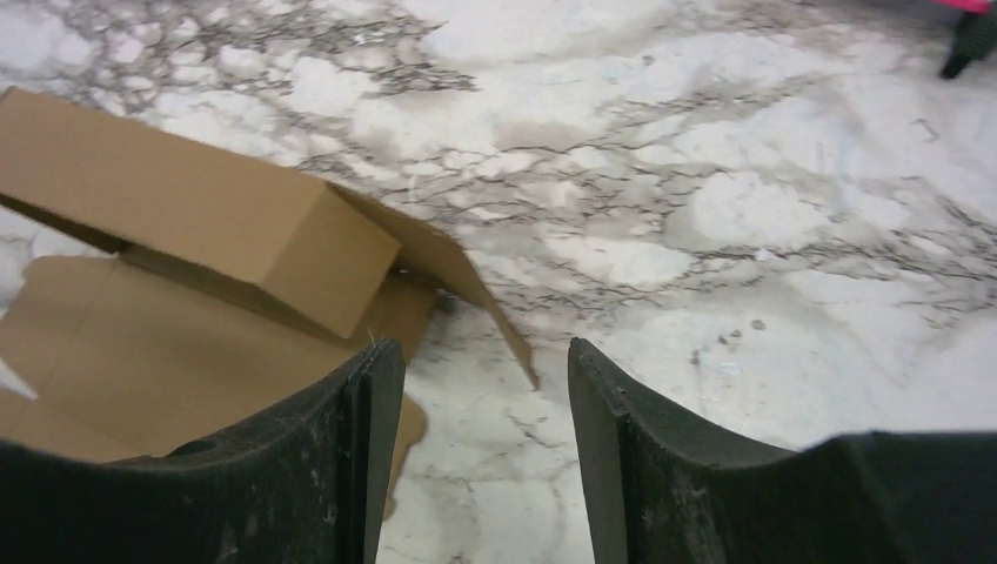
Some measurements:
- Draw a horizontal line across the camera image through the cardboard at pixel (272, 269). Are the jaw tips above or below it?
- The jaw tips appear below the cardboard at pixel (272, 269) in the camera image.
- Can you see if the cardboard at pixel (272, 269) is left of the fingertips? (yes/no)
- Yes
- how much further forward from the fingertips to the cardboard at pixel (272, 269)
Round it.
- Close to 4 cm.
